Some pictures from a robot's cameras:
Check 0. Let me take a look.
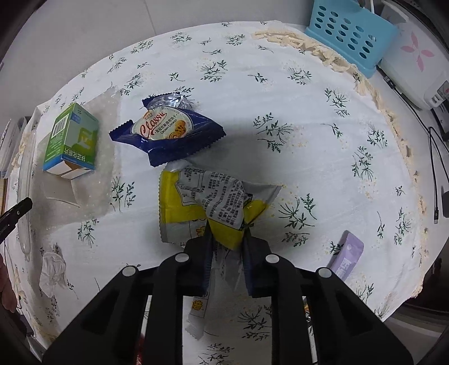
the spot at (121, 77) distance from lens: 202 millimetres
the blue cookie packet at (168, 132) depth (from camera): 137 millimetres
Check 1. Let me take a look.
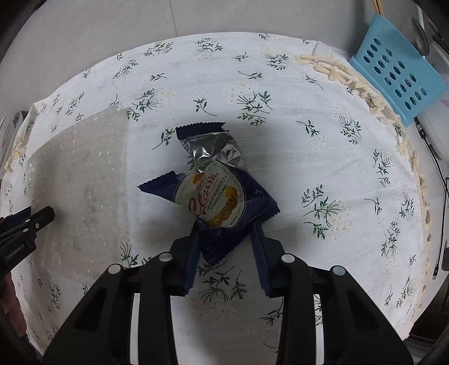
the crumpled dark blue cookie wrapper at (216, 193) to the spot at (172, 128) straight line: 86 millimetres
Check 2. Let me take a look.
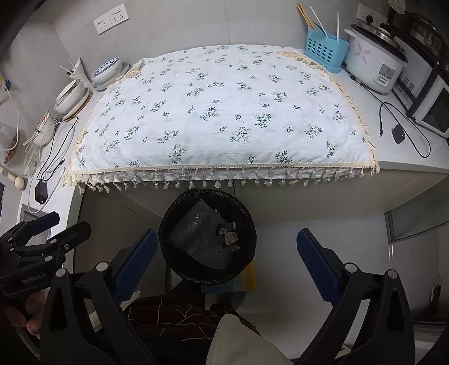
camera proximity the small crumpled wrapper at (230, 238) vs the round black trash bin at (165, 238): the round black trash bin
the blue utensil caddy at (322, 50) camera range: 401 millimetres
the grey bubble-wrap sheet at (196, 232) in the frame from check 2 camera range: 545 millimetres
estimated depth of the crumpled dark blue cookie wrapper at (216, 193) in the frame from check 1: 107 millimetres
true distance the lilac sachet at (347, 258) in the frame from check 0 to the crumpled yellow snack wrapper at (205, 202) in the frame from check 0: 139 millimetres
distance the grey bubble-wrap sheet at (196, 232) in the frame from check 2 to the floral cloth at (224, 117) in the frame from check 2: 371 millimetres
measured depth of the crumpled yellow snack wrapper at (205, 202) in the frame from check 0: 109 millimetres
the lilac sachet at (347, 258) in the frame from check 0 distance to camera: 122 millimetres
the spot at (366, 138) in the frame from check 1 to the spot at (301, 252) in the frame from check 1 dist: 155 millimetres
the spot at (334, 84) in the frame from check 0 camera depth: 182 millimetres
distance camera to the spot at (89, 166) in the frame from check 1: 141 millimetres
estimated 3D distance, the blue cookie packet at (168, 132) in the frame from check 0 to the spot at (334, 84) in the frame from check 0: 228 millimetres
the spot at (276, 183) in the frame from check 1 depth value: 138 millimetres
